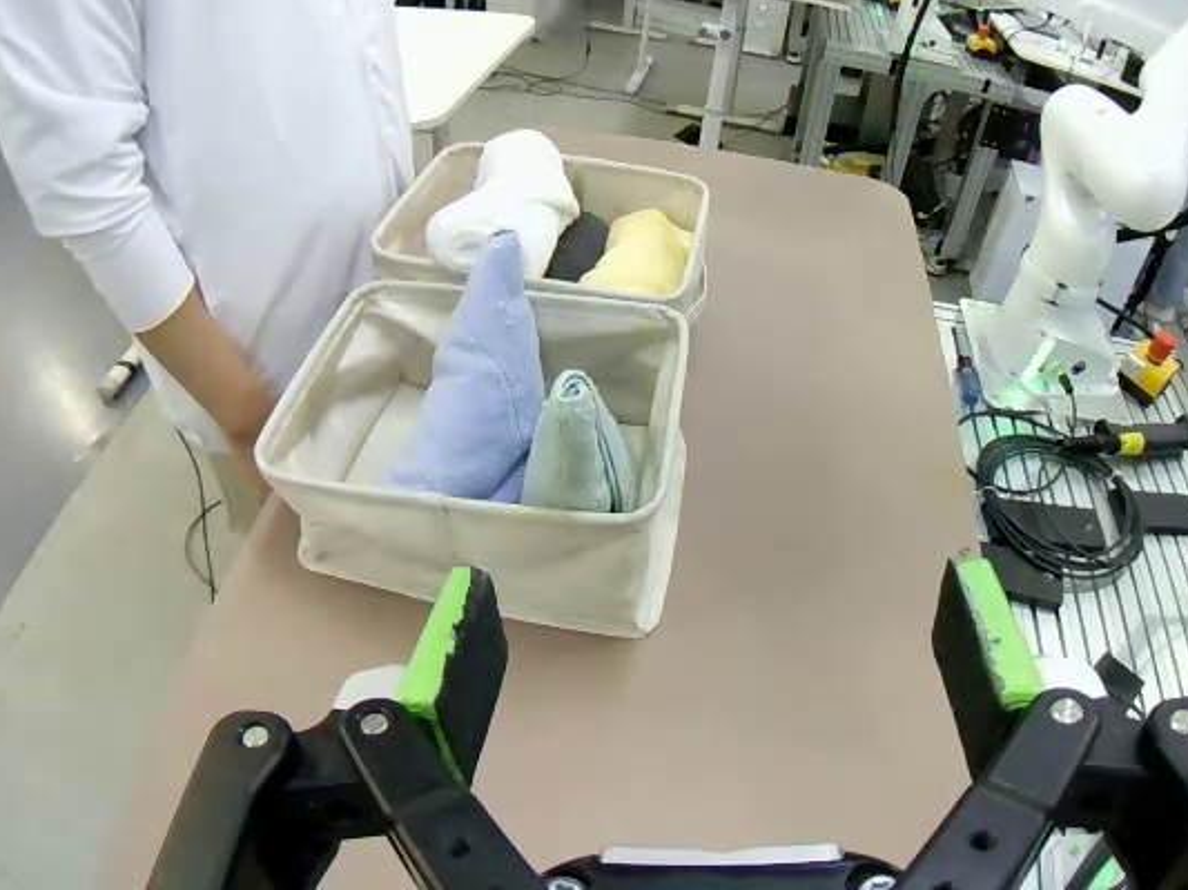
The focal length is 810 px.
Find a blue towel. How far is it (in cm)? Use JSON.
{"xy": [466, 453], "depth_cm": 53.3}
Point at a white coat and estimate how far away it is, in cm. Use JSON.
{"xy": [199, 88], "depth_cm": 51.4}
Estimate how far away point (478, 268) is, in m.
0.582
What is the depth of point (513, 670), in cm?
52.5
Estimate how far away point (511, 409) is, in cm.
56.0
